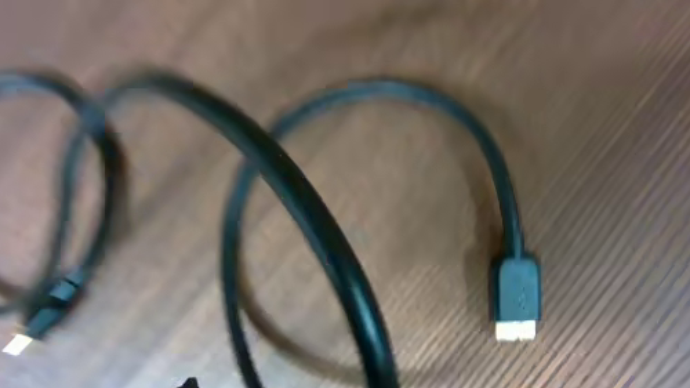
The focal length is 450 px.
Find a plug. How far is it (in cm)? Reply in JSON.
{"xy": [515, 278], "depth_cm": 14.0}
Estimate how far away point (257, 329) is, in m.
0.17
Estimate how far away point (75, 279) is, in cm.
19.0
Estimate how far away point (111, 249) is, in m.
0.19
